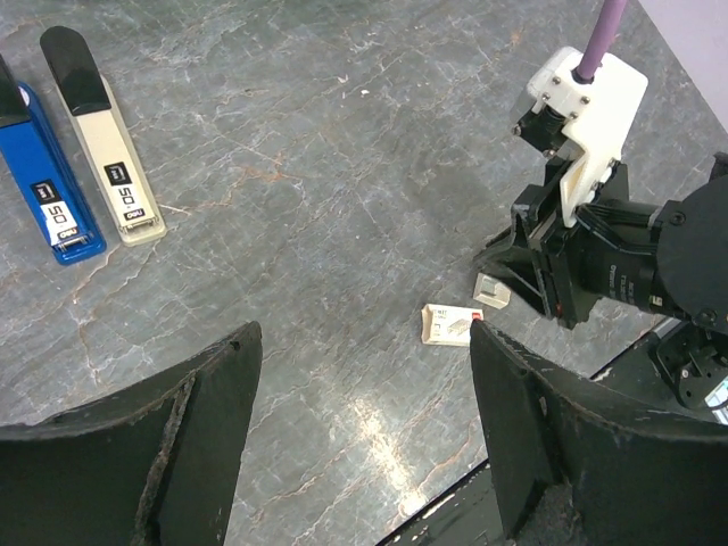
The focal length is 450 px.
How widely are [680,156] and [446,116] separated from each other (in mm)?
342

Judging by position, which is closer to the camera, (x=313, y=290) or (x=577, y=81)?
(x=577, y=81)

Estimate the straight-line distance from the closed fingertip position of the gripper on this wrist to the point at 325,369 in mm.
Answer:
214

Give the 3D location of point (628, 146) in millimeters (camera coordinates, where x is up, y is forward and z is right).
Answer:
(159, 546, 319)

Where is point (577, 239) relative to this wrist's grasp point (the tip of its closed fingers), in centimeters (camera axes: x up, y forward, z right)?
(3.8, 9.1, 11.4)

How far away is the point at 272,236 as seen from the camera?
370 mm

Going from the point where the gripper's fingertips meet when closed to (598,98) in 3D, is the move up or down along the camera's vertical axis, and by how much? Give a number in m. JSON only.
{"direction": "up", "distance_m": 0.098}

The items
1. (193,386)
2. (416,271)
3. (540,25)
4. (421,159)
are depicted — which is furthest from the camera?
(540,25)

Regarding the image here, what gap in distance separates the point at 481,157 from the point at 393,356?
234 millimetres

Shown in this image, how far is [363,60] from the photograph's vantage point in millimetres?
453

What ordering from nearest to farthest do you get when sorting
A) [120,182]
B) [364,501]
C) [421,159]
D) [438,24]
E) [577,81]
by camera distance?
[577,81]
[120,182]
[364,501]
[421,159]
[438,24]

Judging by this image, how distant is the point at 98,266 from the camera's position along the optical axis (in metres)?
0.322

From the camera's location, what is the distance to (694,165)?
1.895ft

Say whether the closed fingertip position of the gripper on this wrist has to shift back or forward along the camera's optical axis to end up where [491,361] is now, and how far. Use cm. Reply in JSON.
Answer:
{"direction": "back", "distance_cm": 2.6}

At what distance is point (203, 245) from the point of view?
0.350 m

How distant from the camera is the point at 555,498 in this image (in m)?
0.082

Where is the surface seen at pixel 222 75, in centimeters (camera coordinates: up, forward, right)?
(17.9, 39.8, -13.4)

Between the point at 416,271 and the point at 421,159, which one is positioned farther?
the point at 421,159

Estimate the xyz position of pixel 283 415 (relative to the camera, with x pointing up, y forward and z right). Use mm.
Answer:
(-106, 333, -65)

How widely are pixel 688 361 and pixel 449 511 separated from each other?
306mm

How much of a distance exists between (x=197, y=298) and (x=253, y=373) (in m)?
0.221

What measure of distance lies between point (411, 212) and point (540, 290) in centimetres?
16.8

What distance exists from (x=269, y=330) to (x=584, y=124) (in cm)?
25.6

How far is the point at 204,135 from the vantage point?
1.235 ft

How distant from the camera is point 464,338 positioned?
1.248 ft

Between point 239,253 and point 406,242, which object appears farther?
point 406,242

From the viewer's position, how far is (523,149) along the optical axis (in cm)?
48.8
